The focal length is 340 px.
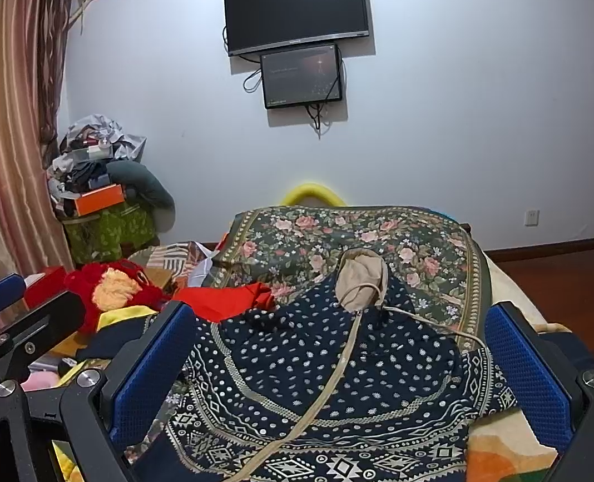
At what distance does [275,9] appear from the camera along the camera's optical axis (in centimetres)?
142.9

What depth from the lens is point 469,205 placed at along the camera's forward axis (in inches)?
65.92

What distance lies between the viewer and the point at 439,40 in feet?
4.54

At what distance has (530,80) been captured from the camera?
133.8 cm

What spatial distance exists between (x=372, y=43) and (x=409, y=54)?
19.4 cm

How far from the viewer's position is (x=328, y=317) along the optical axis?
636 millimetres

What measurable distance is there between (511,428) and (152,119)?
2.14m

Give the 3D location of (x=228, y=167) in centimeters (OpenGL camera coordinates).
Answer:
(-38.9, 40.1, -187.1)

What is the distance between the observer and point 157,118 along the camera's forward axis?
184.4 centimetres

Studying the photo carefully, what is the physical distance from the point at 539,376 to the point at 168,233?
2.24 metres

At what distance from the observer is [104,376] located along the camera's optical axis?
7.5cm

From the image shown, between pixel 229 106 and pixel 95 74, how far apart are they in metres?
1.07

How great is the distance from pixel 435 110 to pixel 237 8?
1.16 m

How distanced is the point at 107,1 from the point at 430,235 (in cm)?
239.2

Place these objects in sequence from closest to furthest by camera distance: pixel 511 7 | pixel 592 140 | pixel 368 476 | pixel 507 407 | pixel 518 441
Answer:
pixel 368 476 → pixel 518 441 → pixel 507 407 → pixel 511 7 → pixel 592 140

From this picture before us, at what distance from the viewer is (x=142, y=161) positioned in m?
1.97

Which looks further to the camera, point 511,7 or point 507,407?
point 511,7

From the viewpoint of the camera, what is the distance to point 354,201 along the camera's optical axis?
5.899ft

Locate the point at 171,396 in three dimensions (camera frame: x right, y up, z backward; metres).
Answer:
(-0.222, -0.271, -0.526)

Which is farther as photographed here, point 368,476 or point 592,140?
point 592,140

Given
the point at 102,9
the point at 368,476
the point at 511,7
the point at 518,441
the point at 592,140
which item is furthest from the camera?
the point at 102,9

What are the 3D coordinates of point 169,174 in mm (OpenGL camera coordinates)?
(-783, 386, -1964)
